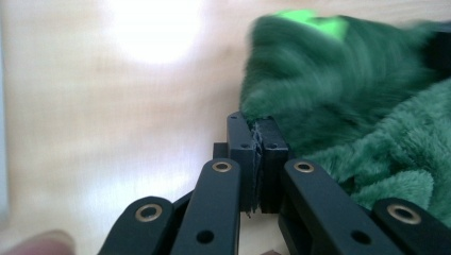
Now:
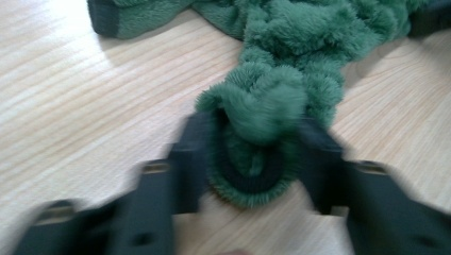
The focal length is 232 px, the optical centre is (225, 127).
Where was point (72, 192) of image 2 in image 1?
out of view
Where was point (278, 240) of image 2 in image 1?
out of view
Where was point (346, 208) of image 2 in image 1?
on the gripper
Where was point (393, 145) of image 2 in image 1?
out of view
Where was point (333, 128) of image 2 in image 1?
out of view
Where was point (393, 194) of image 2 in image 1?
on the gripper
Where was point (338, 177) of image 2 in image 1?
on the gripper
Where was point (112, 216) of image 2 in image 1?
on the gripper
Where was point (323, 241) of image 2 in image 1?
out of view
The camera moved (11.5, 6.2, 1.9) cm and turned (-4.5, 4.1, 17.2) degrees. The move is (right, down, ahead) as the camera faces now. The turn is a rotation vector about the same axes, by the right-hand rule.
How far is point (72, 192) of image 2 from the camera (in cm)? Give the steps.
Match in image 1: out of view, so can't triangulate
Depth ≈ 9.4 cm
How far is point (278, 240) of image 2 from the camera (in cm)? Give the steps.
Match in image 1: out of view, so can't triangulate
Depth ≈ 9.6 cm
